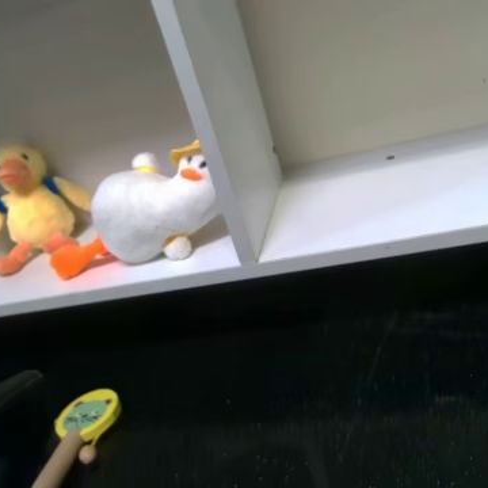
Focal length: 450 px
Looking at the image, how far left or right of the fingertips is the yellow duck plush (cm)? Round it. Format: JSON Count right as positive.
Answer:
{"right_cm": -24}
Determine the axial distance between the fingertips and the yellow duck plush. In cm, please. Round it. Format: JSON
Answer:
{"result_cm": 34}
